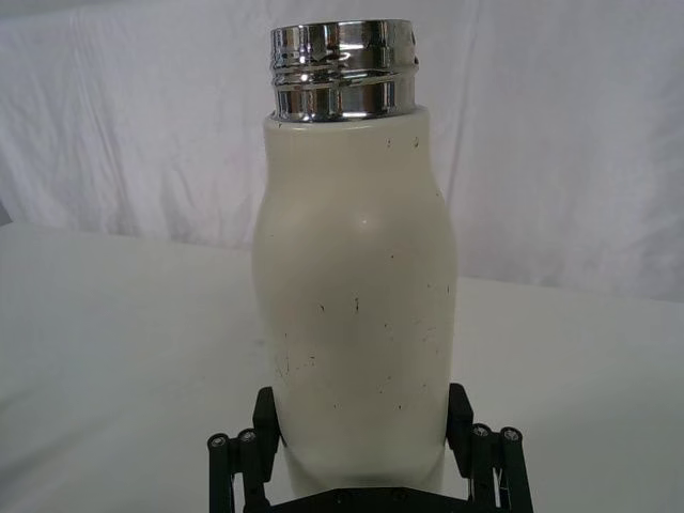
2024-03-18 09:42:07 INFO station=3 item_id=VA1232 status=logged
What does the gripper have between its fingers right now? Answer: It is holding a cream-coloured bottle with a shiny metal neck.
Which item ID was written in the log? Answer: VA1232
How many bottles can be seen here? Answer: There is one bottle.
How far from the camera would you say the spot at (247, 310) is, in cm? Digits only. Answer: 42.3
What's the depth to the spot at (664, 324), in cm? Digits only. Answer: 35.6
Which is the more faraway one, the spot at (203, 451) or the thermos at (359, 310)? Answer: spot at (203, 451)
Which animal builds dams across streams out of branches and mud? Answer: Beavers build dams out of branches and mud.
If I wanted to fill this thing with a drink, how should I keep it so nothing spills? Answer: Keep it upright.
